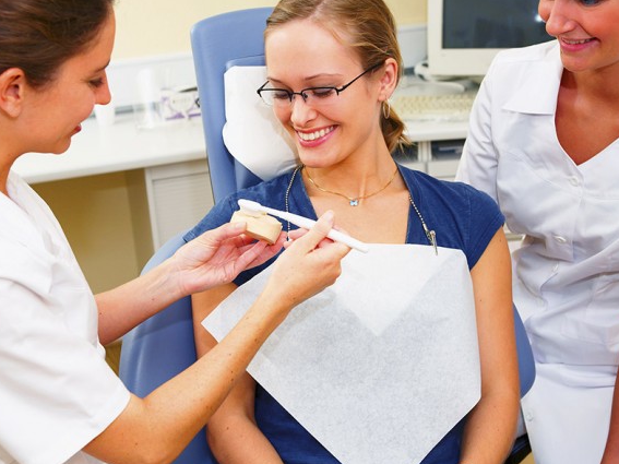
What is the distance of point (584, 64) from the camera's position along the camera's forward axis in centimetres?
140

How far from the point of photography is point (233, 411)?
1.33m

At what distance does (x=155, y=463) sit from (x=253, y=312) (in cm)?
22

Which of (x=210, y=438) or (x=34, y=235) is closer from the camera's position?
(x=34, y=235)

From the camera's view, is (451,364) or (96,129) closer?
(451,364)

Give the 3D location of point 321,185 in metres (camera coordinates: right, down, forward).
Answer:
(0.02, -0.08, 1.45)

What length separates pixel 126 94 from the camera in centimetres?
282

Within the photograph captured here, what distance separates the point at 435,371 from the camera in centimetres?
135

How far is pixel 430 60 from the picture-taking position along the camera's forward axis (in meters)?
2.78

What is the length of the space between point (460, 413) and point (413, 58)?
6.28 feet

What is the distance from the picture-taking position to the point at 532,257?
1.65m

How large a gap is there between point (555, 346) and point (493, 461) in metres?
0.36

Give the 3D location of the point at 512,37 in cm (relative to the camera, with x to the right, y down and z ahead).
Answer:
(62, -60, 262)

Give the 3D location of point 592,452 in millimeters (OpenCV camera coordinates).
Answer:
(495, 386, 1497)

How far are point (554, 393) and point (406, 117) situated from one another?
115 cm

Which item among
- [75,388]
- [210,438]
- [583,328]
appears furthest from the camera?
[583,328]

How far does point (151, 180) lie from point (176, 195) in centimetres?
8

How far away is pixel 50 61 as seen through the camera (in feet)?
3.22

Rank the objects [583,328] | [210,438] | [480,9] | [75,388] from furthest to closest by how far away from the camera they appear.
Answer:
[480,9] → [583,328] → [210,438] → [75,388]

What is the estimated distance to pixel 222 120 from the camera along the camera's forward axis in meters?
1.59

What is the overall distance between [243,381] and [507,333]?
44cm

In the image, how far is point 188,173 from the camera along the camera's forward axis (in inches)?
93.2

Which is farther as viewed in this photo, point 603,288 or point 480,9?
point 480,9
